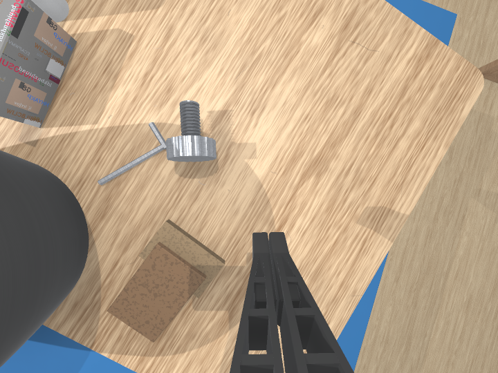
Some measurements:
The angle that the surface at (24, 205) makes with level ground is 81°.
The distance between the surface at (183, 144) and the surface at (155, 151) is 4.6 centimeters.
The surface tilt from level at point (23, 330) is 81°.
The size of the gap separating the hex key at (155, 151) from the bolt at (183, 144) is 1.0 centimeters.
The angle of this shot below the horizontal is 86°.
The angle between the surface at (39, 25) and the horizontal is 90°.
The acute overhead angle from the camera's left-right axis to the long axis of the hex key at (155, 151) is 31°.
